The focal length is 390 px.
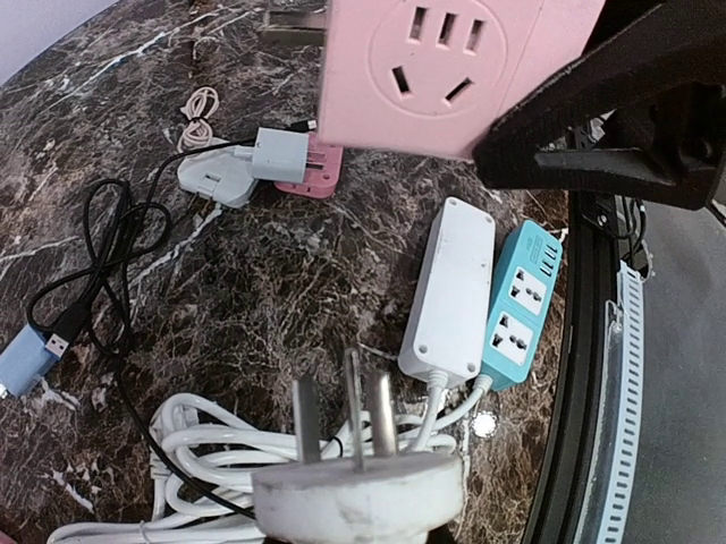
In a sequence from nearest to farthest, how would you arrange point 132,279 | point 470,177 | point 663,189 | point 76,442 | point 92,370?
point 663,189 < point 76,442 < point 92,370 < point 132,279 < point 470,177

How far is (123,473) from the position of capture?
20.0 cm

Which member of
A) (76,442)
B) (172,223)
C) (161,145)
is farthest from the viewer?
(161,145)

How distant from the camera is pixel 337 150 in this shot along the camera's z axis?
1.115 feet

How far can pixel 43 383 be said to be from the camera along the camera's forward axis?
0.681 ft

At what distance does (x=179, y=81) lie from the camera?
0.360 m

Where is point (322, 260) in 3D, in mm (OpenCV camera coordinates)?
(-24, -11, 305)

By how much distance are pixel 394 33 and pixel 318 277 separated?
0.237 meters

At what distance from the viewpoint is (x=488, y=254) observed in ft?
1.006

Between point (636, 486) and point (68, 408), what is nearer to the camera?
point (68, 408)

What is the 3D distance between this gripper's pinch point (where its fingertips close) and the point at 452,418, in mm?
190

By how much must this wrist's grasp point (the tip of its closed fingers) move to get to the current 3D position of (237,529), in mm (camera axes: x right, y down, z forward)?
(-63, 80, 75)

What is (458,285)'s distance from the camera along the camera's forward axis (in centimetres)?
28.4

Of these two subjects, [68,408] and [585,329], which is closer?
[68,408]

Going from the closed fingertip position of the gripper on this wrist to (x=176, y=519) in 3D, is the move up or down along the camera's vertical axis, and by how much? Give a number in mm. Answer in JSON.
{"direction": "down", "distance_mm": 82}

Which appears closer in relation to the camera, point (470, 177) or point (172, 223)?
point (172, 223)

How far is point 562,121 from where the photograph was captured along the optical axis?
3.04 inches

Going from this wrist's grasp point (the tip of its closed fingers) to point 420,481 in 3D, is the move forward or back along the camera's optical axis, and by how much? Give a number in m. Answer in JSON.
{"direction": "back", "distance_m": 0.048}

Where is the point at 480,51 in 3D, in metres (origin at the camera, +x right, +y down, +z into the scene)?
(0.027, -0.047, 0.071)

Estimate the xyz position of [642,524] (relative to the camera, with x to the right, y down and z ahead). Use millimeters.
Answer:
(286, 248, 254)

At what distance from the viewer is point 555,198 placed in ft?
1.357

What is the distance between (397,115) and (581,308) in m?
0.350

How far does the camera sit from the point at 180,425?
189 mm

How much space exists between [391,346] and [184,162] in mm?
225

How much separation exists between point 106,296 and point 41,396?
0.297ft

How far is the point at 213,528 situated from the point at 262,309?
154 millimetres

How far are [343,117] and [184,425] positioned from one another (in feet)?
0.602
